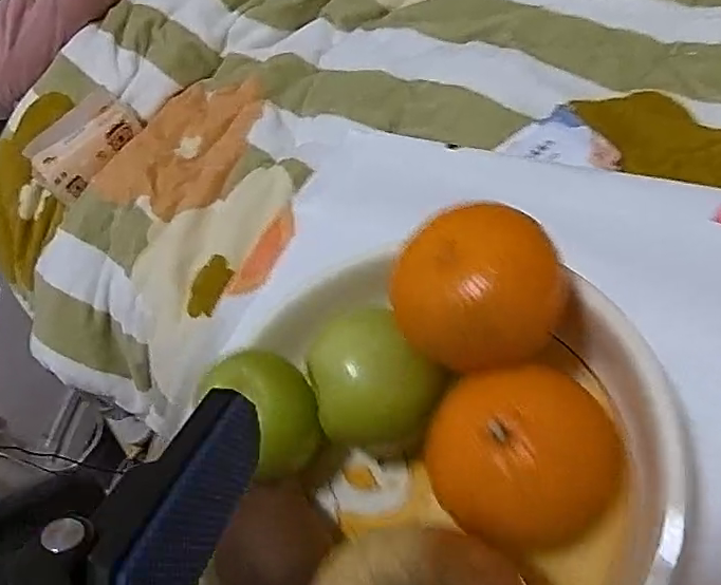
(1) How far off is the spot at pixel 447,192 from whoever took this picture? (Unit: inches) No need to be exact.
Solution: around 13 inches
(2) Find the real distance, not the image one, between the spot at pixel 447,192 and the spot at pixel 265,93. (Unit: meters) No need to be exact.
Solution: around 0.52 meters
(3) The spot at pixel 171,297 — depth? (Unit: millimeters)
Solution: around 682 millimeters
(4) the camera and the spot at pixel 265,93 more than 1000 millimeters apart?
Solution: no
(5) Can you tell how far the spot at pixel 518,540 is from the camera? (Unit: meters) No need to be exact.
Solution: around 0.19 meters
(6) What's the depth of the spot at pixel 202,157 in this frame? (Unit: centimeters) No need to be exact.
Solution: around 76 centimeters
